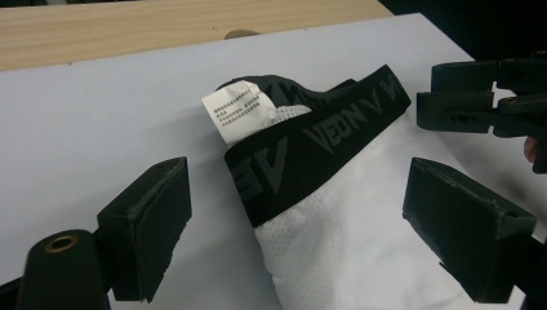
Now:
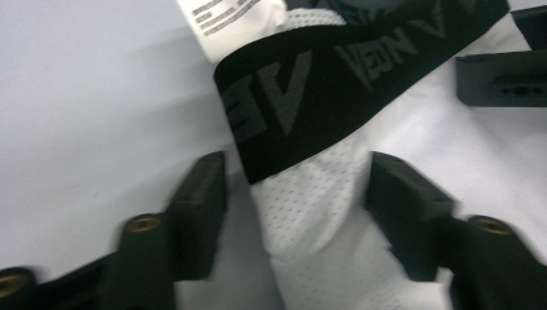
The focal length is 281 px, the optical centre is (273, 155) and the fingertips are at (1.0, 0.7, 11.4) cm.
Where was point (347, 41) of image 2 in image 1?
[312, 123]
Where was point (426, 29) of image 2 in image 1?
[370, 106]
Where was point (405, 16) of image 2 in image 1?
[355, 97]
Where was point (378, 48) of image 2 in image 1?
[339, 119]
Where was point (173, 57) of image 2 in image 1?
[187, 130]
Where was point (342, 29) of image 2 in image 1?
[309, 115]
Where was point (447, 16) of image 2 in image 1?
[380, 99]
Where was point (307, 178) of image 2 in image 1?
[292, 220]
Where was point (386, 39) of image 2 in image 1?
[345, 111]
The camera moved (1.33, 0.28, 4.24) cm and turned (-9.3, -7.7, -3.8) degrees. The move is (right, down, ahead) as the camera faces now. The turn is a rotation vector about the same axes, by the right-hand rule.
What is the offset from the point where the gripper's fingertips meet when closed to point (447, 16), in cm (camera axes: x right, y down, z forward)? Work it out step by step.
In image 1: (380, 99)
Lens distortion: small
Corrected for the turn = (380, 99) rotated by (9.3, 7.7, 3.8) degrees = (438, 54)
Shift in y = 54 - 16 = 38 px
Pixels from centre = 54 - 155 = -101 px
Depth = (focal length * move down - pixels from centre * move ahead) / shift = (281 * 0.28 - (-101) * 4.24) / 38 = (78.68 - (-428.24)) / 38 = 506.92 / 38 = 13.3 cm
Right of the camera = (x - centre x) * depth / focal length = (447 - 273) * 13.3 / 281 = 8.2 cm
Down from the camera = (y - centre y) * depth / focal length = (16 - 155) * 13.3 / 281 = -6.6 cm
From the fingertips = (right, down, depth) - fingertips = (8.2, -6.6, 13.3) - (1.0, 0.7, 11.4) = (7.2, -7.3, 1.9) cm
Between the fingers? no
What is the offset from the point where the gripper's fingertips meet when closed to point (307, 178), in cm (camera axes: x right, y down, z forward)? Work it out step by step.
In image 1: (292, 220)
Lens distortion: small
Corrected for the turn = (292, 220) rotated by (9.3, 7.7, 3.8) degrees = (327, 176)
Shift in x = 327 - 307 = 20 px
Pixels from centre = 327 - 273 = 54 px
Depth = (focal length * move right - pixels from centre * move ahead) / shift = (281 * 1.33 - 54 * 4.24) / 20 = (373.73 - 228.96) / 20 = 144.77 / 20 = 7.2 cm
Right of the camera = (x - centre x) * depth / focal length = (307 - 273) * 7.2 / 281 = 0.9 cm
Down from the camera = (y - centre y) * depth / focal length = (178 - 155) * 7.2 / 281 = 0.6 cm
From the fingertips = (right, down, depth) - fingertips = (0.9, 0.6, 7.2) - (1.0, 0.7, 11.4) = (-0.1, -0.1, -4.2) cm
Between the fingers? maybe
